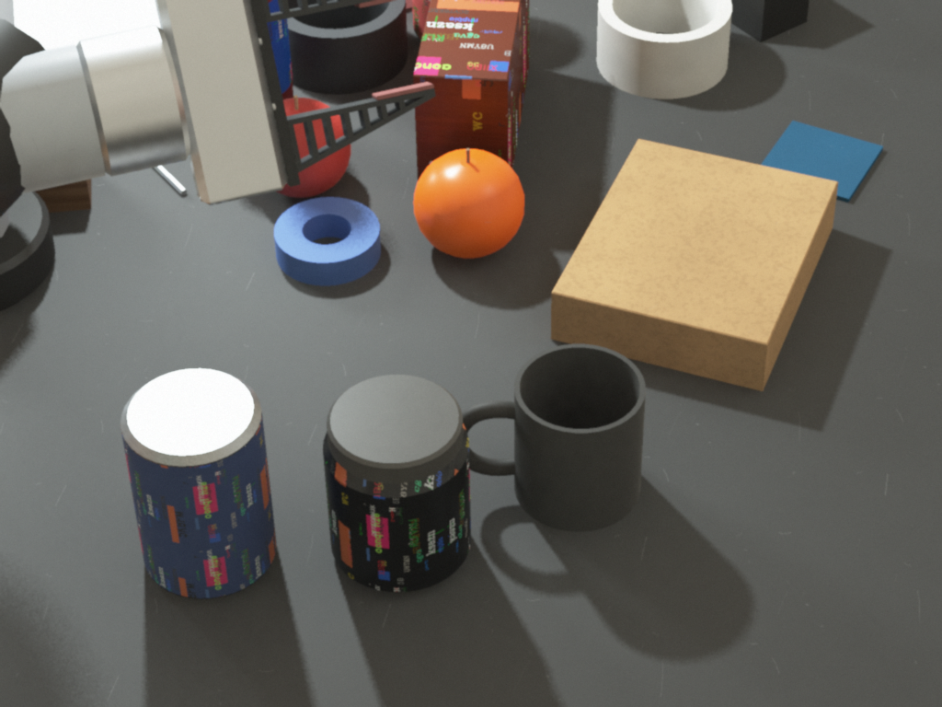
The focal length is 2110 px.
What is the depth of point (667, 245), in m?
1.316
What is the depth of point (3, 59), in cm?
104.7
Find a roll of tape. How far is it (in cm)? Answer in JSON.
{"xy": [331, 257], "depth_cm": 134.3}
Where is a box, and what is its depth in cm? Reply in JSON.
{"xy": [695, 263], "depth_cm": 130.2}
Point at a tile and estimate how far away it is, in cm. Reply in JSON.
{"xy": [824, 156], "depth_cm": 144.1}
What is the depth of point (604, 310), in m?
1.277
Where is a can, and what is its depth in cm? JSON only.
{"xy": [200, 482], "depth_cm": 109.0}
